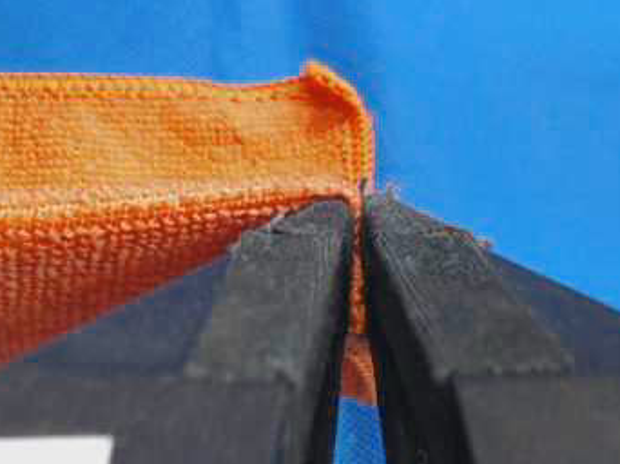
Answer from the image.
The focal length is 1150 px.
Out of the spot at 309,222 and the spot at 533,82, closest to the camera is the spot at 309,222.
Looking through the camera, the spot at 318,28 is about 283 mm away.
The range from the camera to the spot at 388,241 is 136 mm.
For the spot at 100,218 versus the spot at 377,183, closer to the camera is the spot at 100,218.
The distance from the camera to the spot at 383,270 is 133 mm.
